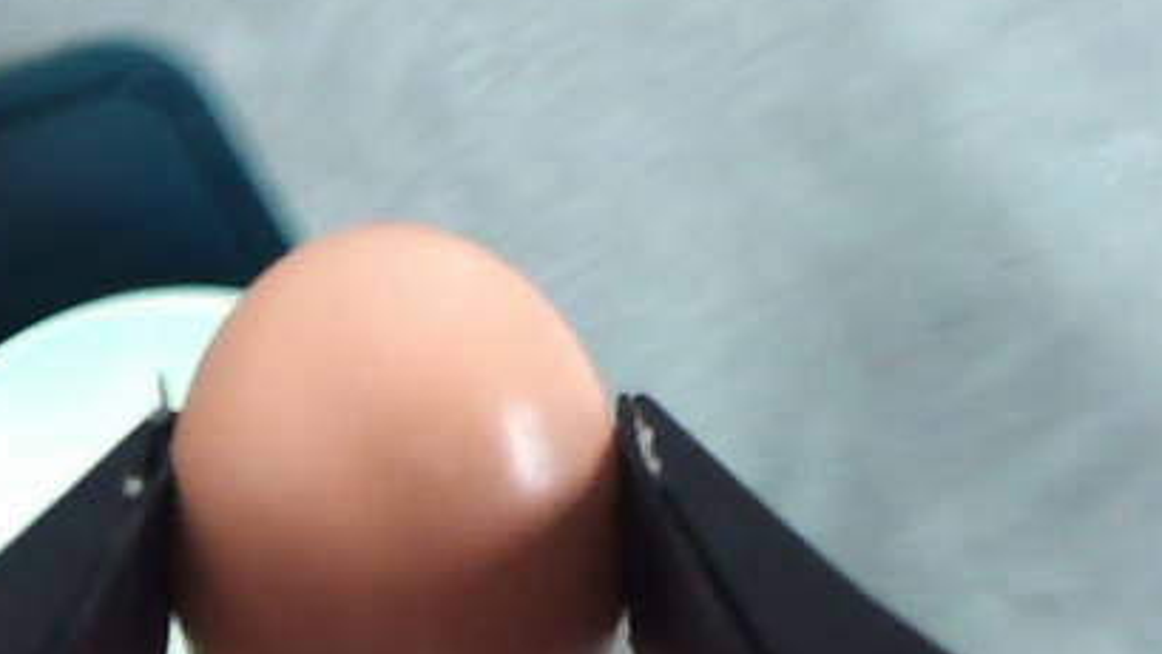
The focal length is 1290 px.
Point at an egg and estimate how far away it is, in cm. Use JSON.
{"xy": [393, 459], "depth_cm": 10.5}
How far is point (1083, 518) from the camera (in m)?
0.45
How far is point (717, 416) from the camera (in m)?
0.40
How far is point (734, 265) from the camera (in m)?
0.43
